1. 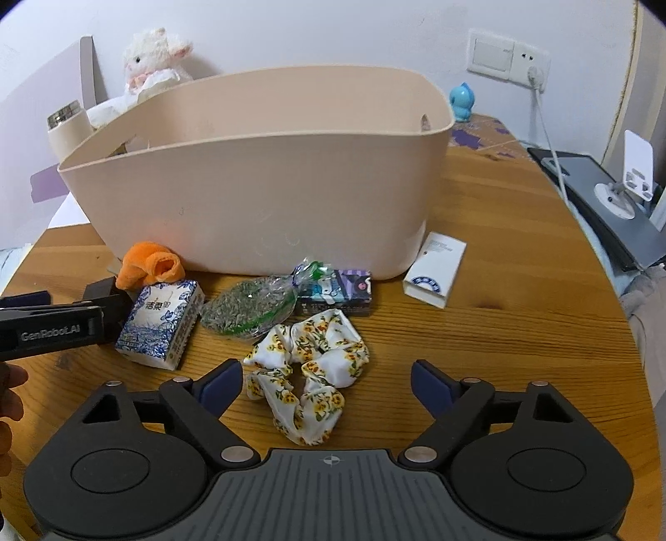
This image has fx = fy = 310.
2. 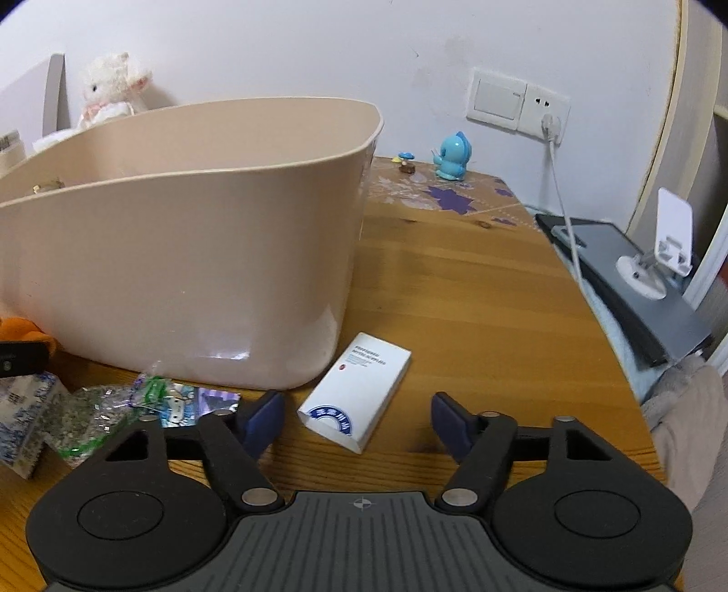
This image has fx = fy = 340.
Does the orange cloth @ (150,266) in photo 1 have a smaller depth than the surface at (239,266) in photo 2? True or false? False.
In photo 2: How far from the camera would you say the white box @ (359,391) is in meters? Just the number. 0.159
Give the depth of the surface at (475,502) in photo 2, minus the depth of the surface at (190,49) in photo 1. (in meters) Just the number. -0.316
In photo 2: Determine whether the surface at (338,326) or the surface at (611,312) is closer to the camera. surface at (338,326)
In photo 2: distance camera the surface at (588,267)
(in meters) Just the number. 0.395
